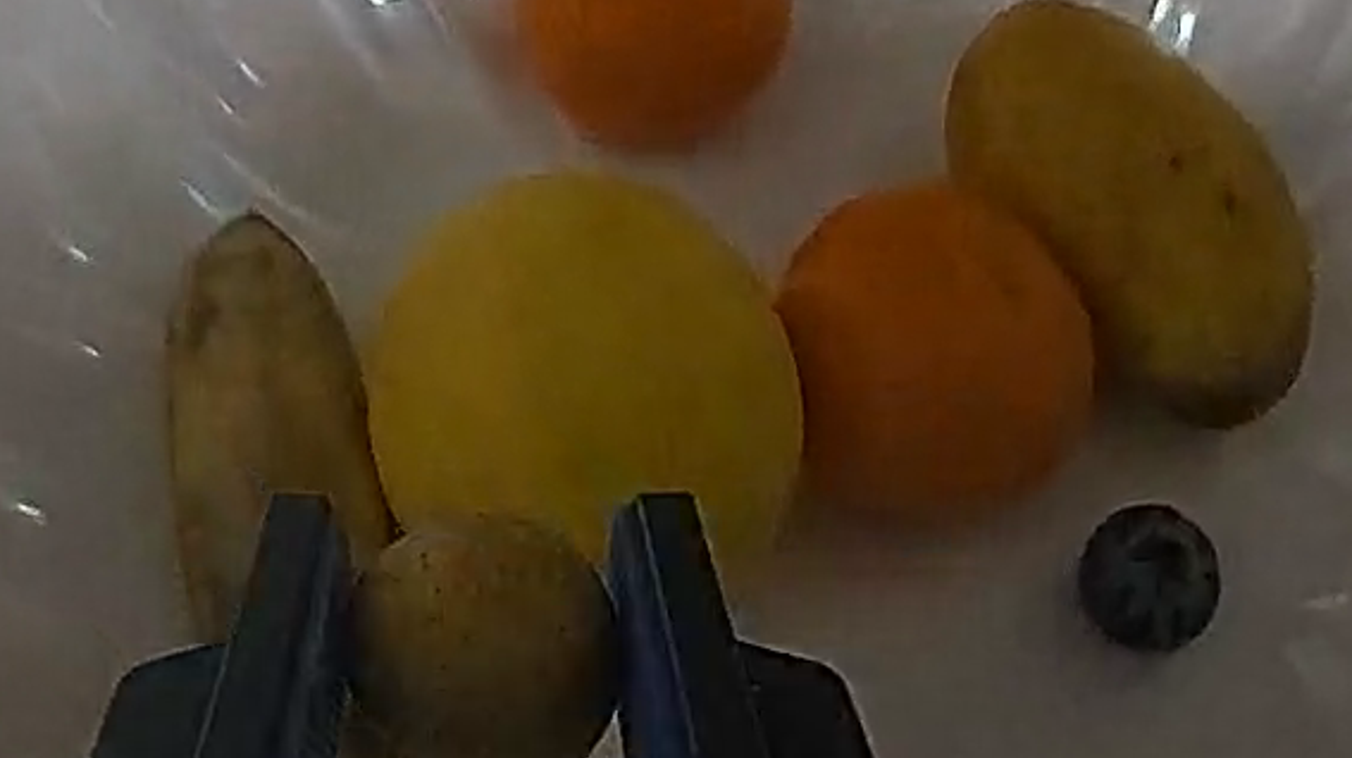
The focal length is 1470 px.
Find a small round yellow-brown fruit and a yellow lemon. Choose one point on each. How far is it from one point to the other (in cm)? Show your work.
Small round yellow-brown fruit: pixel (473, 628), depth ≈ 10.7 cm
Yellow lemon: pixel (566, 349), depth ≈ 17.1 cm
Gap across the image ≈ 1.7 cm
Depth gap = 17.1 - 10.7 = 6.4 cm
Distance = √(gap across the image² + depth gap²) = √(1.7² + 6.4²) = 6.6 cm
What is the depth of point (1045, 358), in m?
0.188
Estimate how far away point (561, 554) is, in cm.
11.4
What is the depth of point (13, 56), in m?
0.210
